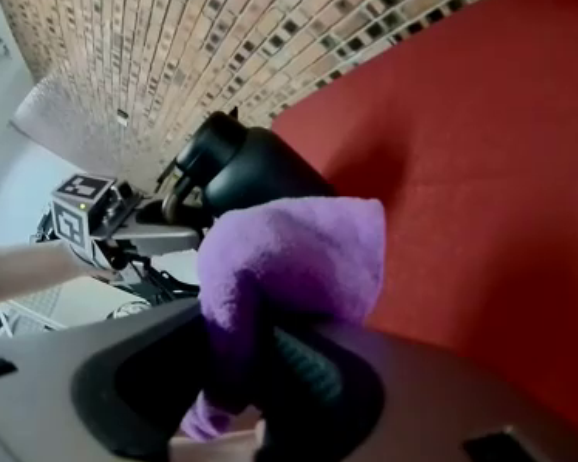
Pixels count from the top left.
> Depth ordering question: pixel (220, 3) in front of pixel (158, 90) relative to the camera? True or false?
true
> What's the camera's distance to pixel (277, 48)?
approximately 651 millimetres
> Pixel (427, 272) is how far from pixel (232, 101)?
approximately 1082 millimetres
> Is pixel (427, 272) located more distant from the camera compared to pixel (288, 232)? True or false?
true
> Range to pixel (232, 101)?
approximately 983 millimetres
> Depth estimate for pixel (73, 23), please.
approximately 529 millimetres
